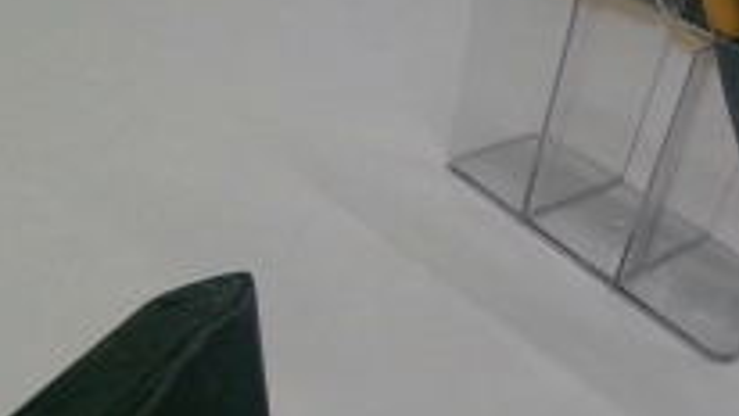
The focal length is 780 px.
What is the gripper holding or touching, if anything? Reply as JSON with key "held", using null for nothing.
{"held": null}

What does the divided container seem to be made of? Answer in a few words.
Clear plastic

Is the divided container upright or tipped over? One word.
Upright

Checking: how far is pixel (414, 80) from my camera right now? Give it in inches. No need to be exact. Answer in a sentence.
The estimated depth of pixel (414, 80) from the camera is 14 in.

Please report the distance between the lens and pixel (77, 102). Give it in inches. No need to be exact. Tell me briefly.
The camera depth at pixel (77, 102) is 12 in.

